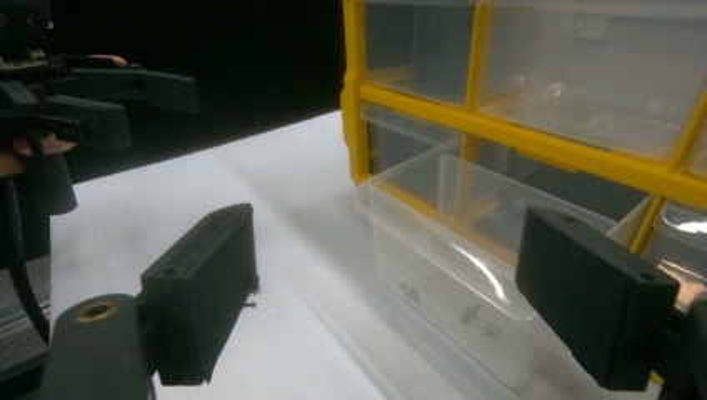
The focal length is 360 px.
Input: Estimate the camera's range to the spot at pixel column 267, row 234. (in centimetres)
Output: Close to 35.2 cm.
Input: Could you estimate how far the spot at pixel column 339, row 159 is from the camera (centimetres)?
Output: Its depth is about 48.3 cm.
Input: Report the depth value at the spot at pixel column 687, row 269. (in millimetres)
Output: Its depth is about 182 mm.
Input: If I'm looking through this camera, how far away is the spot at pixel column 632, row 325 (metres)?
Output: Depth: 0.065 m.
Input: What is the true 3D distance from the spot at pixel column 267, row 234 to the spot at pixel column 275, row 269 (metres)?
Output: Around 0.052 m, point to point.
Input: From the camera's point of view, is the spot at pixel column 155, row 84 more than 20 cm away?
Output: Yes.
